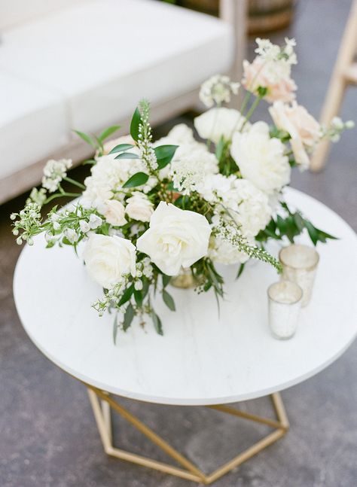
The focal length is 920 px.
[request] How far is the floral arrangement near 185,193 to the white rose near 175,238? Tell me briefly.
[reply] Estimated: 6cm.
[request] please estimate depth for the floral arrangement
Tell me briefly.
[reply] Around 120cm.
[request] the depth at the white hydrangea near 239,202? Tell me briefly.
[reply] 127cm or so.
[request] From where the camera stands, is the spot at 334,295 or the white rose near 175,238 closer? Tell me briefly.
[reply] The white rose near 175,238 is closer.
